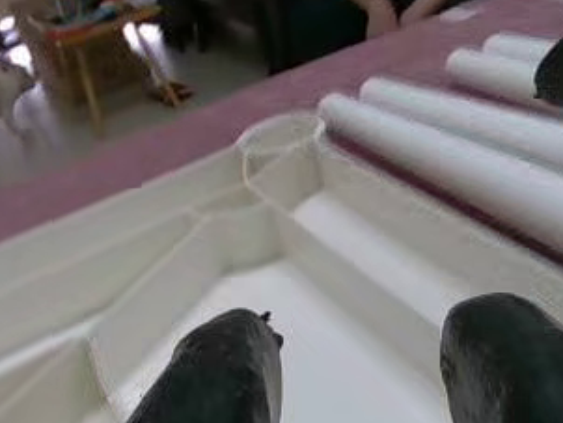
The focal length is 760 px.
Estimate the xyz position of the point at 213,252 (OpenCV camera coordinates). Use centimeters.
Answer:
(-3.4, 2.1, 38.4)

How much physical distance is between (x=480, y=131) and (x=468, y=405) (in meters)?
0.37

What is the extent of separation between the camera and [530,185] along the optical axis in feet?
1.15

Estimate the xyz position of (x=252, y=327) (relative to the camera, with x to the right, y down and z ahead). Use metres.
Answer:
(-0.003, 0.014, 0.090)

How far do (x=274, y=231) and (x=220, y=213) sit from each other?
30 millimetres

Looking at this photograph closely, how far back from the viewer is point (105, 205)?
40.9cm

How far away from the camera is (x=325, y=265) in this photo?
355 mm

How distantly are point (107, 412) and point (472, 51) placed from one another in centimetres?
40.6

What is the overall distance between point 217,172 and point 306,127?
0.198 feet

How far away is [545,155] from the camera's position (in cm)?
38.9

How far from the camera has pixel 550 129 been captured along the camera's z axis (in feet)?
1.32

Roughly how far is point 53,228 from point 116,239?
3.3cm

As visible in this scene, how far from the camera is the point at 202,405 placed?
68 mm

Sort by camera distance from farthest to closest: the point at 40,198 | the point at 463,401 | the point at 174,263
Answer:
the point at 40,198 → the point at 174,263 → the point at 463,401

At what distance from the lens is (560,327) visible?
0.08 meters

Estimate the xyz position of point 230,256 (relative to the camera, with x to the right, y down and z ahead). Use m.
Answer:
(-0.026, 0.023, 0.392)

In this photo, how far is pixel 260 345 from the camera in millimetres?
84

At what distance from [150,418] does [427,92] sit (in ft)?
1.52

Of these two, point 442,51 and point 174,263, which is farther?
point 442,51

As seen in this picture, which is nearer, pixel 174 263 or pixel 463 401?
pixel 463 401

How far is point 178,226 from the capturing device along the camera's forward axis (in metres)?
0.40

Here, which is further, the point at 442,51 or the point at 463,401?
the point at 442,51

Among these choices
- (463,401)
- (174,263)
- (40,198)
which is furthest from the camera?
(40,198)
